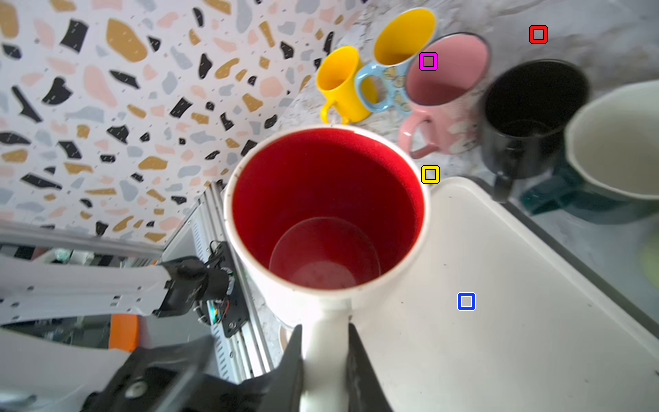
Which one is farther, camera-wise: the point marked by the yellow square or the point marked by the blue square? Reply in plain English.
The point marked by the yellow square is farther.

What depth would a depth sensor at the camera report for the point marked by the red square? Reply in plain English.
The point marked by the red square sits about 12.6 inches away.

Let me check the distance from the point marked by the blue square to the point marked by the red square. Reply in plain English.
Roughly 14.1 inches.

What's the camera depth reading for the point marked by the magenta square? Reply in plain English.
Its depth is about 11.2 inches.

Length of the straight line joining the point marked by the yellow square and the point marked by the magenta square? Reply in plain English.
Somewhere around 5.6 inches.

